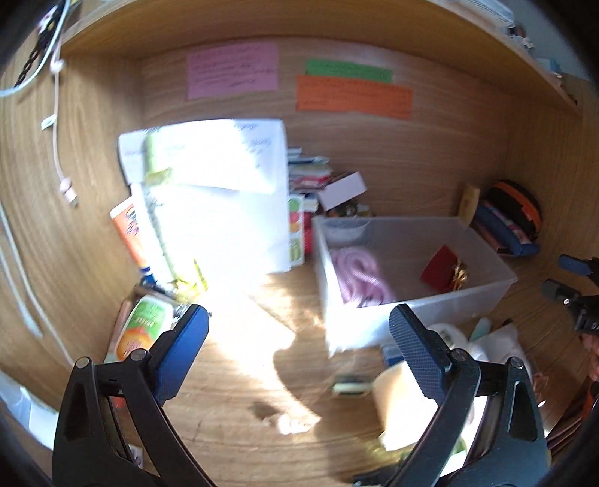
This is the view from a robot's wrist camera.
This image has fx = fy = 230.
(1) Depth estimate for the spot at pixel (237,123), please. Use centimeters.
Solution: Roughly 18.5 cm.
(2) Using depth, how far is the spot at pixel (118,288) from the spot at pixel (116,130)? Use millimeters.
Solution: I get 220 mm.
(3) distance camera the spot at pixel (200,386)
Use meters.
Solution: Approximately 0.188 m.
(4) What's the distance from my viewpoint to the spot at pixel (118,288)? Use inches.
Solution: Around 9.4 in.
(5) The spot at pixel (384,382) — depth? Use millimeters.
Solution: Looks like 156 mm.
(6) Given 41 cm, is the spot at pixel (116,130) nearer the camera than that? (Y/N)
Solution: Y
